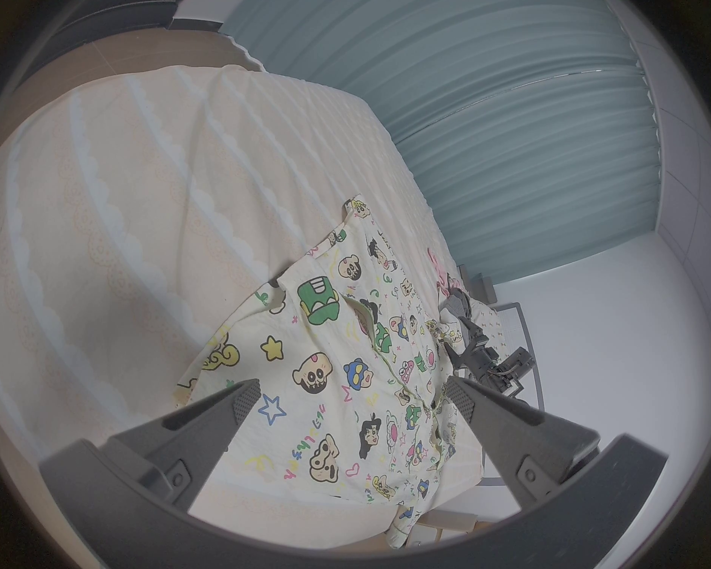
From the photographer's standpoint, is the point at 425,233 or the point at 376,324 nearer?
the point at 376,324

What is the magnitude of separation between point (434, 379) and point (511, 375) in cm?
17.9

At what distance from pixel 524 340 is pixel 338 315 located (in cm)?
182.1

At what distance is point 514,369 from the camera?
0.320 meters

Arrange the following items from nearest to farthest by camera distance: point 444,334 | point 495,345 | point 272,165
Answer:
1. point 272,165
2. point 444,334
3. point 495,345

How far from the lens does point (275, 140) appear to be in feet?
0.750

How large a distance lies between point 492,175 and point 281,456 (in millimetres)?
1709

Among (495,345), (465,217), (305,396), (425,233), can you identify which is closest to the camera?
(305,396)

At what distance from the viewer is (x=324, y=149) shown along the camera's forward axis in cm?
33.2

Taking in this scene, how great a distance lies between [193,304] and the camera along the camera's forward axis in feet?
0.382

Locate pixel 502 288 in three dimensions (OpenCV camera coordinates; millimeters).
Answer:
(1509, 41, 1719)

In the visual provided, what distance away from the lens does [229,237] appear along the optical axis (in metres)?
0.153

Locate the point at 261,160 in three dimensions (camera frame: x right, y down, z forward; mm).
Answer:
(-116, -153, 202)

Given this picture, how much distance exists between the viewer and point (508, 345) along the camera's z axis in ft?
4.357

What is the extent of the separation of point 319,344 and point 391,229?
36.0 centimetres

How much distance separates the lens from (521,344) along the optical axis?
1.259 metres

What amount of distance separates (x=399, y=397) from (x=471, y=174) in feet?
4.936

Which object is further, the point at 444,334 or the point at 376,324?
the point at 444,334

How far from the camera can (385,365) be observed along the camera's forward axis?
27.4 cm

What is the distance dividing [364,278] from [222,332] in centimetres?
20.7

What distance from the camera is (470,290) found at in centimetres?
171.8

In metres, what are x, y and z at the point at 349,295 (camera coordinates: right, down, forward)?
(-0.008, 0.014, 0.256)

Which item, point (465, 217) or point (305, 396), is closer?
point (305, 396)
